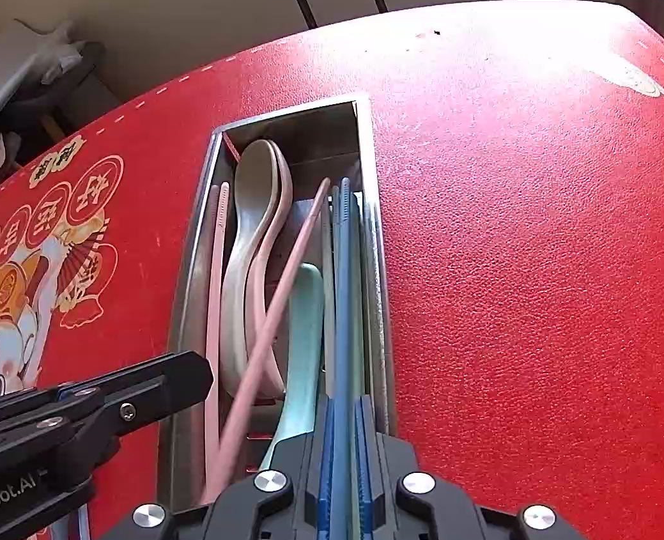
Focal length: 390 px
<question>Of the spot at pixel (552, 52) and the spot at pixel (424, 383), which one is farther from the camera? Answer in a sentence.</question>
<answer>The spot at pixel (552, 52) sits farther back.</answer>
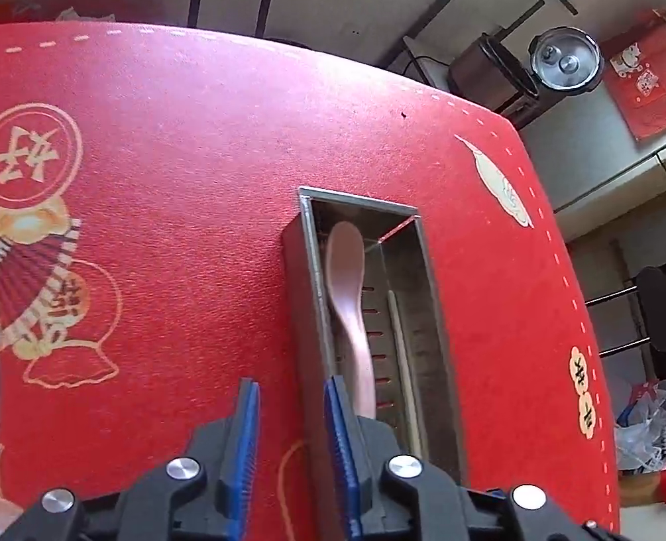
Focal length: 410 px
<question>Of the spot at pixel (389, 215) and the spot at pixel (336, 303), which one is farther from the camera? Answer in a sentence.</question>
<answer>The spot at pixel (389, 215) sits farther back.</answer>
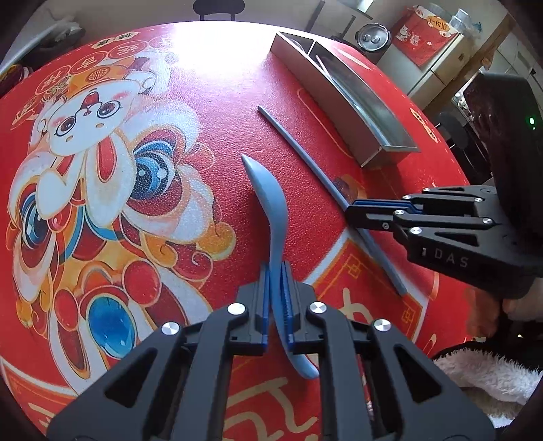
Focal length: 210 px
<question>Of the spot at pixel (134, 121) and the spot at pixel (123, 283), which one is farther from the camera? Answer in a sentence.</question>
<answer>The spot at pixel (134, 121) sits farther back.</answer>
